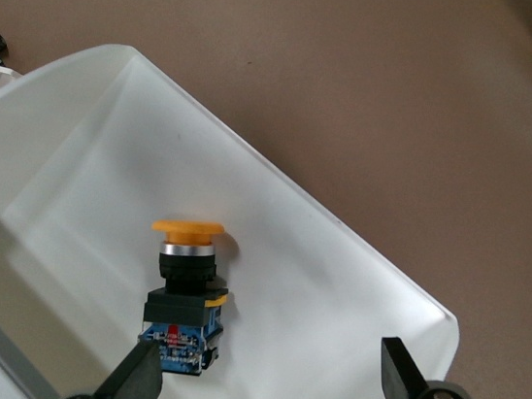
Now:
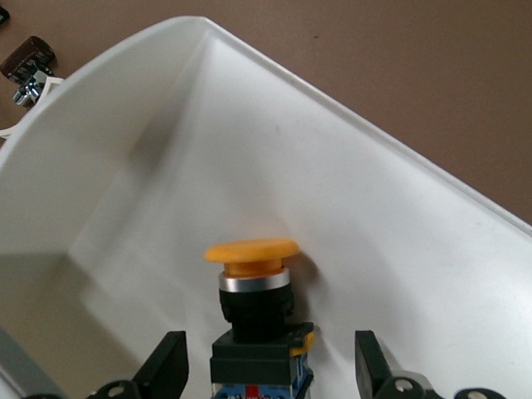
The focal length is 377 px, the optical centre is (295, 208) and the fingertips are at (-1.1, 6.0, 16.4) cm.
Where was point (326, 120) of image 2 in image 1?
[215, 134]
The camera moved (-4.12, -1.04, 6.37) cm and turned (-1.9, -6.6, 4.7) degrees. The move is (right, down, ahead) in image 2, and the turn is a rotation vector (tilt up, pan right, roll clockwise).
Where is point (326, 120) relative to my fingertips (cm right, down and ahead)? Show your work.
Same point in image 1: (215, 134)
Lens distortion: small
With the camera's turn undone = (215, 134) rotated by (1.9, 6.6, -4.7) degrees = (253, 127)
Shift in x = 253 - 326 = -73 px
Pixels from centre = 253 - 295 = -42 px
Depth = (focal length * move right - pixels from centre * move ahead) / shift = (377 * (-4.12) - (-42) * 6.37) / (-73) = (-1553.24 - (-267.54)) / (-73) = -1285.7 / (-73) = 17.6 cm
Right of the camera = (x - centre x) * depth / focal length = (326 - 295) * 17.6 / 377 = 1.4 cm
Down from the camera = (y - centre y) * depth / focal length = (120 - 208) * 17.6 / 377 = -4.1 cm
Offset = (right, down, depth) - fingertips = (1.4, -4.1, 17.6) - (-1.1, 6.0, 16.4) = (2.5, -10.1, 1.2) cm
Would the fingertips close on that exact spot? no
